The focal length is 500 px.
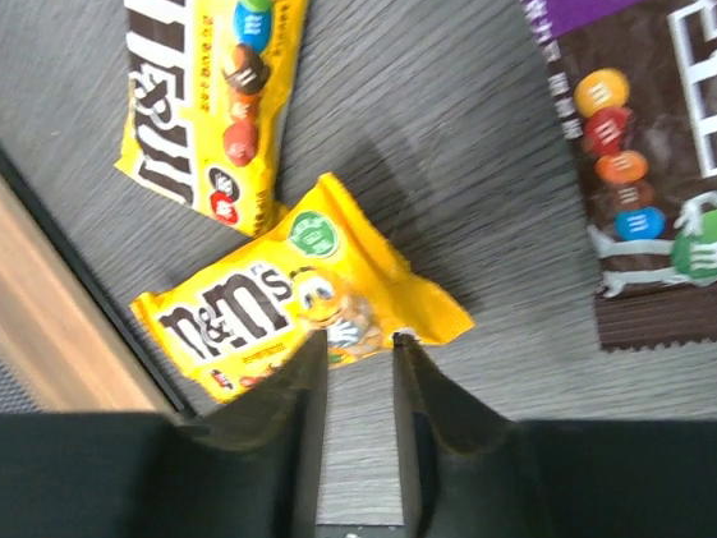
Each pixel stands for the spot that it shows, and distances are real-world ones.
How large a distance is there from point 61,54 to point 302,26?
11.3 centimetres

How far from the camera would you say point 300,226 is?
14.9 cm

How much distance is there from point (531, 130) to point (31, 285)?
0.26 m

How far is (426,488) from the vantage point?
0.07m

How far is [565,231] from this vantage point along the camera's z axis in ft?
0.43

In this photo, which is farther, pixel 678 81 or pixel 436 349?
pixel 436 349

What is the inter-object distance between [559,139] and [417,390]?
7.2 cm

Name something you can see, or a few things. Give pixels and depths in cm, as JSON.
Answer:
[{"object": "dark purple bag", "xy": [674, 139], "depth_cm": 9.1}]

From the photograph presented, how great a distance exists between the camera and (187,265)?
0.712 feet

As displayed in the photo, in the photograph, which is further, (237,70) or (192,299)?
(192,299)

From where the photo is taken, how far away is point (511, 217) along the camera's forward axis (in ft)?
0.45

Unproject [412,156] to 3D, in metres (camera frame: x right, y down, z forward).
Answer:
(0.015, -0.032, 0.142)

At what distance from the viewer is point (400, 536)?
0.788ft

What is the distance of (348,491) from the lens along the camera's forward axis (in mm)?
244

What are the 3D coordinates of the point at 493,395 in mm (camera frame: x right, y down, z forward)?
(47, 44, 170)

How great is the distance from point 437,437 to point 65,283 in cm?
24.1

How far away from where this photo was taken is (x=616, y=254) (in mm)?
109

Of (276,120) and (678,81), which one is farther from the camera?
(276,120)
